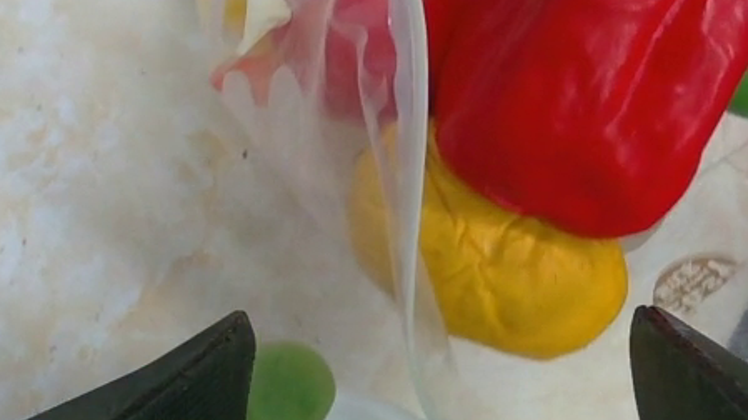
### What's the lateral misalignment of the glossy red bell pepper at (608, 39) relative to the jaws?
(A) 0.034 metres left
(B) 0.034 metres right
(B) 0.034 metres right

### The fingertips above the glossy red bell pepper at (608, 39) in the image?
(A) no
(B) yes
(A) no

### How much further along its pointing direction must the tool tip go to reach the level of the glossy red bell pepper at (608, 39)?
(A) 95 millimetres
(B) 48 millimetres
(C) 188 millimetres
(B) 48 millimetres

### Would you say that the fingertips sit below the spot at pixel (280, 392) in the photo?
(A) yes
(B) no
(B) no

